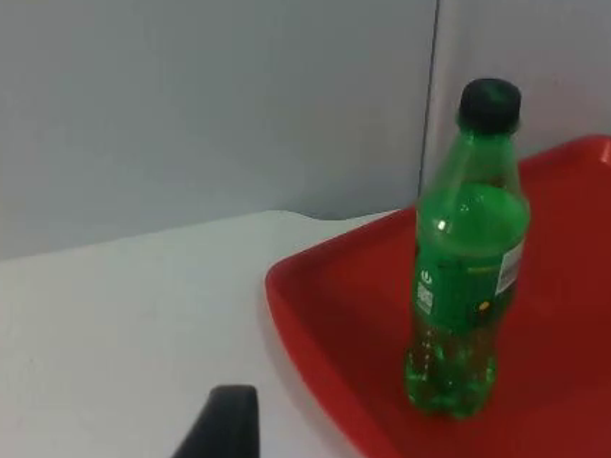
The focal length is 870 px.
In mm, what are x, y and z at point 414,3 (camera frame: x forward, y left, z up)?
(631, -78, 162)

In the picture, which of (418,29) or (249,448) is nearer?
(249,448)

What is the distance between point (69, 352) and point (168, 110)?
189mm

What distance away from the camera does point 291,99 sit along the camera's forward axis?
2.171 ft

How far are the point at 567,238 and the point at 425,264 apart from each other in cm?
25.9

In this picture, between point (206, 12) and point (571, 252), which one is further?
point (571, 252)

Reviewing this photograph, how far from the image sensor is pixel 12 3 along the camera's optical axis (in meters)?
0.54

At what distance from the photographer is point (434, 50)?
2.186 ft

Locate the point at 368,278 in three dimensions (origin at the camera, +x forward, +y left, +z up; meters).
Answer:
(0.674, -0.048, -0.038)

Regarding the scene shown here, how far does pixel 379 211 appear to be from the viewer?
0.78 metres

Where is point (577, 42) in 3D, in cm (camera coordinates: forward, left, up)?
(70.3, -21.6, 14.9)

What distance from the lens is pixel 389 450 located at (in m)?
0.54

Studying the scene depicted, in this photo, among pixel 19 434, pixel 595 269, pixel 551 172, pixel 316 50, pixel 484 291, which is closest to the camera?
pixel 484 291

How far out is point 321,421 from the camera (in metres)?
0.59

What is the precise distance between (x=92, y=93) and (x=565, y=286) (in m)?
0.38

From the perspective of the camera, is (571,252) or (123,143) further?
(571,252)

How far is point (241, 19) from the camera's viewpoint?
0.60m

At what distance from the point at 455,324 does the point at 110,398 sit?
9.66 inches

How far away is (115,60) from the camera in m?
0.59

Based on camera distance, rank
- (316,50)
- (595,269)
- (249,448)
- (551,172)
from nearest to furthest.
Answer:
(249,448)
(316,50)
(595,269)
(551,172)

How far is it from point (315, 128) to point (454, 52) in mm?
121

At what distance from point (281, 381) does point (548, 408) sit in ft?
0.59

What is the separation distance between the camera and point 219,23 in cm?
59.7
